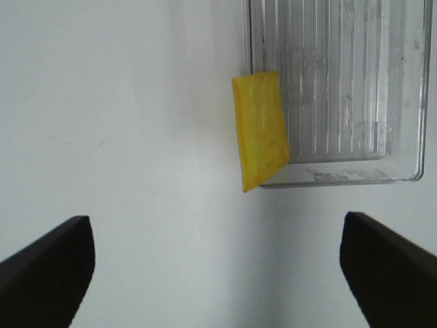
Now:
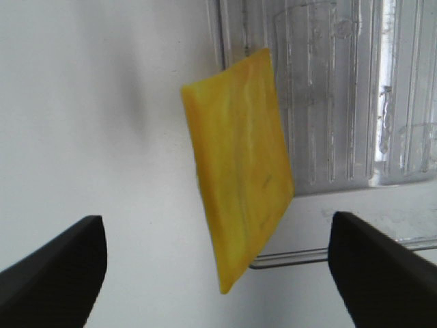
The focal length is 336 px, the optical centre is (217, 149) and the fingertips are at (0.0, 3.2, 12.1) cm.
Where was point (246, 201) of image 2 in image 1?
[259, 145]
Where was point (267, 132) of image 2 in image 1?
[273, 115]
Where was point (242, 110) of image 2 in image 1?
[260, 97]
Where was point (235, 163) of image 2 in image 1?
[255, 123]
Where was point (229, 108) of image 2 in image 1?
[253, 93]
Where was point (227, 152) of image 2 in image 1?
[251, 115]
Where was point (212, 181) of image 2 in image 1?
[243, 125]
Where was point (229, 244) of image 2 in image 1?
[249, 164]
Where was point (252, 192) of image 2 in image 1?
[262, 143]
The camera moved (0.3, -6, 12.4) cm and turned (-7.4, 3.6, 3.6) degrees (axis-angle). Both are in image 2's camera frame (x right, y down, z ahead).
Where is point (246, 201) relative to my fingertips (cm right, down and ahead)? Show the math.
Same point in image 1: (259, 145)
Lens distortion: small
Without the rotation = (259, 145) rotated by (7.4, -3.6, -3.6) degrees = (236, 99)
Parallax in y = 99 − 201 = -102 px
Pixels from centre = 99 − 149 = -50 px
Depth = (focal length × move down − pixels from centre × move ahead) ÷ parallax = (336 × (-6) − (-50) × 12.4) ÷ (-102) = (-2016 − (-620)) ÷ (-102) = -1396 ÷ (-102) = 13.7 cm
Right of the camera = (x − centre x) × depth ÷ focal length = (246 − 217) × 13.7 ÷ 336 = 1.2 cm
Down from the camera = (y − centre y) × depth ÷ focal length = (201 − 149) × 13.7 ÷ 336 = 2.1 cm
From the fingertips = (right, down, depth) − fingertips = (1.2, 2.1, 13.7) − (0.0, 3.2, 12.1) = (1.2, -1.1, 1.6) cm
Between the fingers? no
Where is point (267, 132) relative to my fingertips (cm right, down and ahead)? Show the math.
Same point in image 1: (273, 115)
Lens distortion: small
Without the rotation = (273, 115) rotated by (7.4, -3.6, -3.6) degrees = (249, 68)
Parallax in y = 68 − 132 = -64 px
Pixels from centre = 68 − 149 = -81 px
Depth = (focal length × move down − pixels from centre × move ahead) ÷ parallax = (336 × (-6) − (-81) × 12.4) ÷ (-64) = (-2016 − (-1004.4)) ÷ (-64) = -1011.6 ÷ (-64) = 15.8 cm
Right of the camera = (x − centre x) × depth ÷ focal length = (267 − 217) × 15.8 ÷ 336 = 2.4 cm
Down from the camera = (y − centre y) × depth ÷ focal length = (132 − 149) × 15.8 ÷ 336 = -0.8 cm
From the fingertips = (right, down, depth) − fingertips = (2.4, -0.8, 15.8) − (0.0, 3.2, 12.1) = (2.4, -4.0, 3.7) cm
Between the fingers? no
